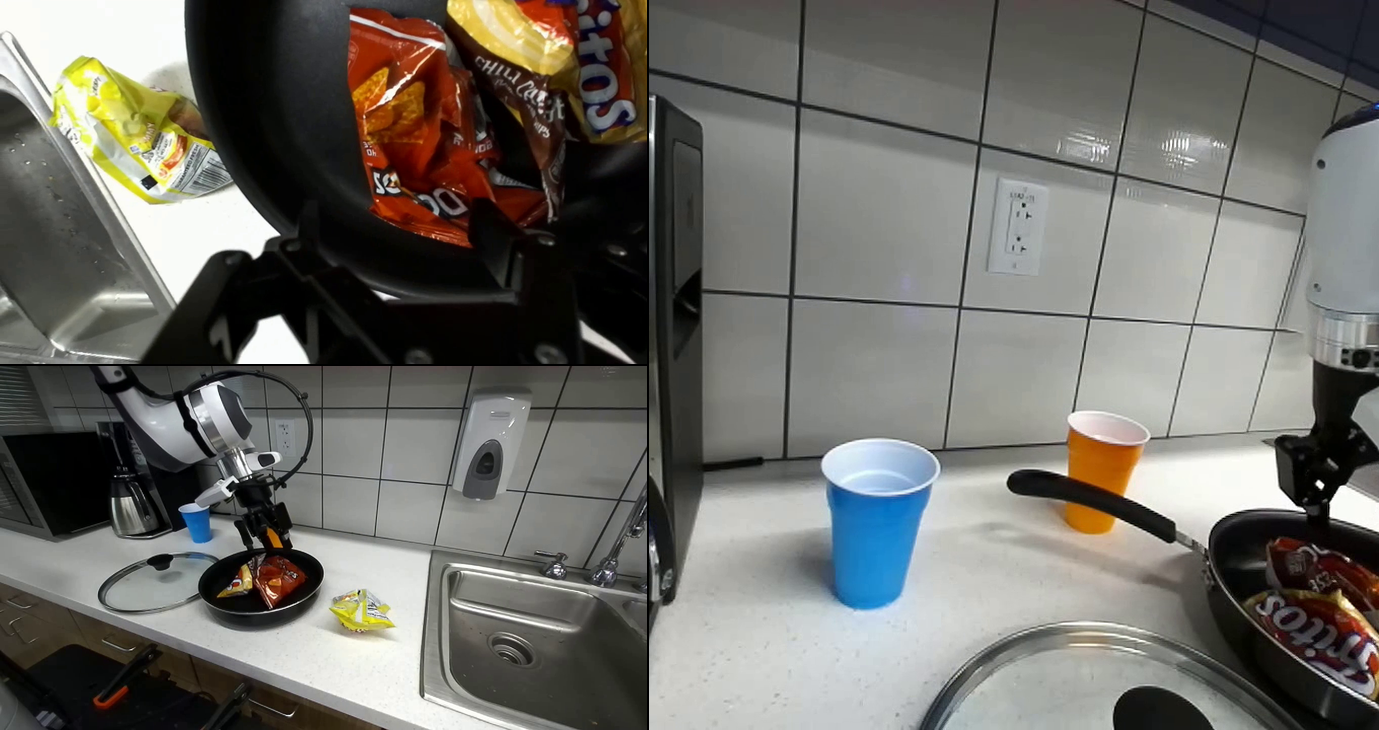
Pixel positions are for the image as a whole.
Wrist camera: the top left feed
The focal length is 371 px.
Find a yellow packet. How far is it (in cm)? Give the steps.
Location: (136, 137)
Opposite edges: (110, 175), (173, 93)
Apparent size = √((173 - 110)² + (175 - 93)²) = 103 px
Physical size ≈ 7.6 cm
Distance = focal length × physical size / apparent size = 371 × 7.6 / 103 = 27.4 cm
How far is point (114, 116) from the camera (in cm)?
25.0
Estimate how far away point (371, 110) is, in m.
0.19
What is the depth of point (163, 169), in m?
0.27
